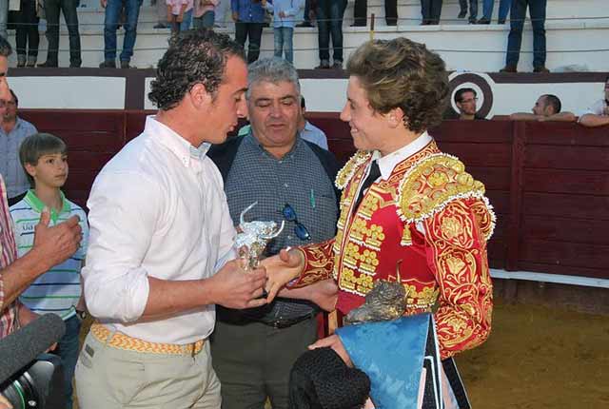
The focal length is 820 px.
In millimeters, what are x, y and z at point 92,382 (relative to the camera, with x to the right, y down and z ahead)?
(-558, 470, 2154)

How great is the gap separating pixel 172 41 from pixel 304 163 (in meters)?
1.11

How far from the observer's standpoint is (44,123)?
8.14 meters

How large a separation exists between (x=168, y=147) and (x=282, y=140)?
1.04 metres

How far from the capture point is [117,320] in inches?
80.2

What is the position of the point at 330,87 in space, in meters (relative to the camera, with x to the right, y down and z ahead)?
(0.28, -1.26, 8.74)

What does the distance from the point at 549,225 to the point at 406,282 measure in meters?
5.03

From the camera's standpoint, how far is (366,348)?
193cm

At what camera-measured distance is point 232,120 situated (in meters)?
2.26

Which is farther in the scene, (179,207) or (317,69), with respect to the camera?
(317,69)

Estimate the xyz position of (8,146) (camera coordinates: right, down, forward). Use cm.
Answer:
(-221, -44, 609)

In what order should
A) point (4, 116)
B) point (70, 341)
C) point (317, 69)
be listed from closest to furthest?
point (70, 341) < point (4, 116) < point (317, 69)

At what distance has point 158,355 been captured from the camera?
2152mm

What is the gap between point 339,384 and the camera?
6.00ft

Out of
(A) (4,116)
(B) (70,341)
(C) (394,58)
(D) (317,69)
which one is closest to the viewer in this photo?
(C) (394,58)

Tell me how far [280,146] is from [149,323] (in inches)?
48.6

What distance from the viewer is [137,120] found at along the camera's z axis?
309 inches

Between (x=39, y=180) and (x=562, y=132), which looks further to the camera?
(x=562, y=132)

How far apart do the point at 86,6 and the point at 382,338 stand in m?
10.4

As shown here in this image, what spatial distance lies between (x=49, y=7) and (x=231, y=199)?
7.68 metres

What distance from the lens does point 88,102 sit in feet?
31.6

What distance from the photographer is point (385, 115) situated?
2.17m

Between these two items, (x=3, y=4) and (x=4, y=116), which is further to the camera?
(x=3, y=4)
